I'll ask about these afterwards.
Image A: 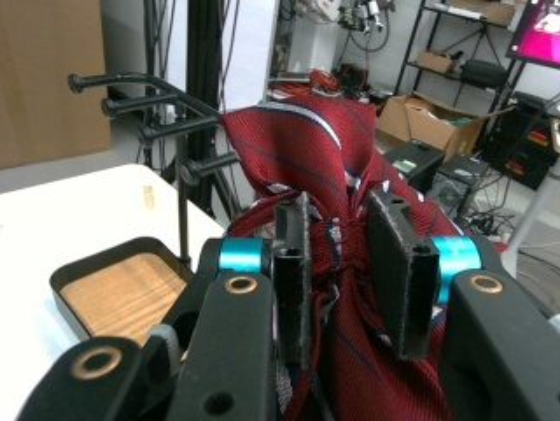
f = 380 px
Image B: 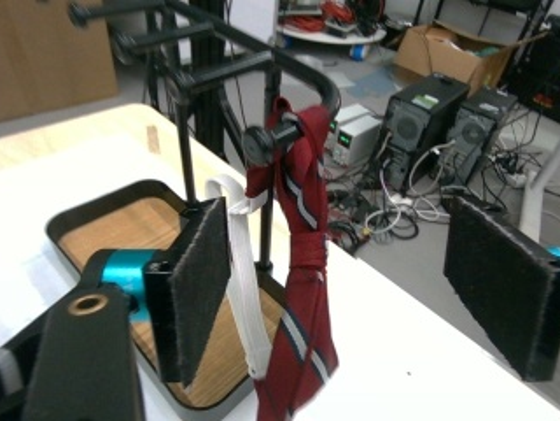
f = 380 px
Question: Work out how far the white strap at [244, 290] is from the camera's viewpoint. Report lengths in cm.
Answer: Looks like 17.0 centimeters.

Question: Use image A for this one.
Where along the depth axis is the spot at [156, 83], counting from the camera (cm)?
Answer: It's about 28.2 centimeters away.

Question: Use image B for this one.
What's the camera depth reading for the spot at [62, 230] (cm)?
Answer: Depth: 31.2 centimeters.

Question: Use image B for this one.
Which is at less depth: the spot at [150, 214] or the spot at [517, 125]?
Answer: The spot at [150, 214] is in front.

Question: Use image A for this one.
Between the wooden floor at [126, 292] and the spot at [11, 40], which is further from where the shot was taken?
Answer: The spot at [11, 40] is further.

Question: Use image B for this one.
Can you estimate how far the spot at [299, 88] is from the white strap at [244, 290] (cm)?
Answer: Looks like 219.7 centimeters.

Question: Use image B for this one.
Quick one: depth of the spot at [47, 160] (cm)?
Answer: 40.7 centimeters, roughly.

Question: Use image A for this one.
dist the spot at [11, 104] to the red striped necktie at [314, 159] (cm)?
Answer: Best guess: 183.7 centimeters.

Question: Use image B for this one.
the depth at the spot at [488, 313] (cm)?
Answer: Maybe 8.1 centimeters.

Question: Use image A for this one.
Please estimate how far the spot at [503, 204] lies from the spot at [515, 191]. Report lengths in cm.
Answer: Straight line: 26.9 centimeters.

